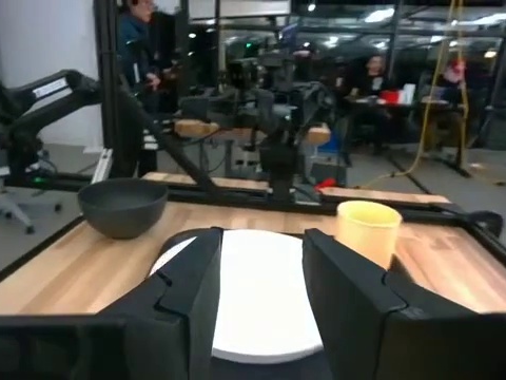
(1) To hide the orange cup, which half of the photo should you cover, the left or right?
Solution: right
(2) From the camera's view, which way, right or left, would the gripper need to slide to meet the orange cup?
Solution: right
